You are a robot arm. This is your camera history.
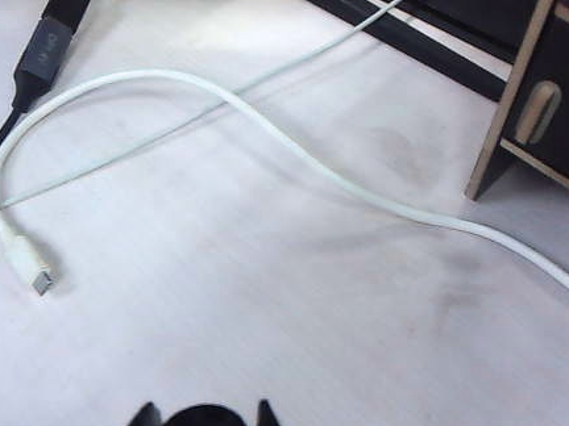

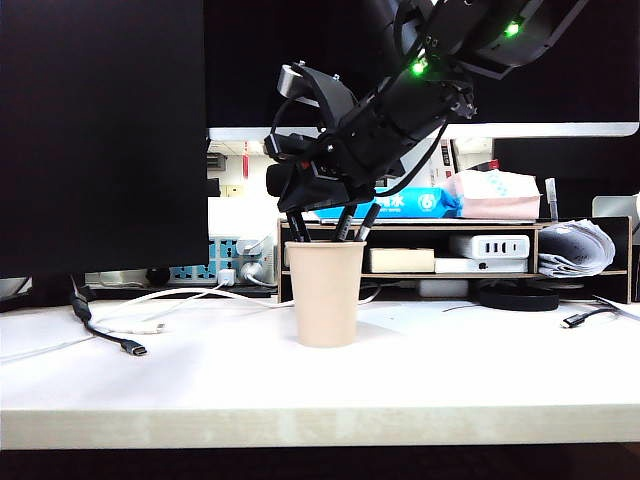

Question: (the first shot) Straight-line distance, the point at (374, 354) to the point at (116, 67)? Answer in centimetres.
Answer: ~21.3 cm

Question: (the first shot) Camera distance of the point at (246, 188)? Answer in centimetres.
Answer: Maybe 28.4 cm.

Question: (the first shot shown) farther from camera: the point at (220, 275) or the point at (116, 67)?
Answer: The point at (116, 67) sits farther back.

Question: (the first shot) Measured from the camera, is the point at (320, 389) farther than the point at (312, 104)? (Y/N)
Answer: N

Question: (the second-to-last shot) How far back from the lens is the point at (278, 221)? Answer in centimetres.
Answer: Close to 27.3 cm.

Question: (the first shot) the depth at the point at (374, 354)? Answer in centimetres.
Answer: 23.8 cm, roughly.

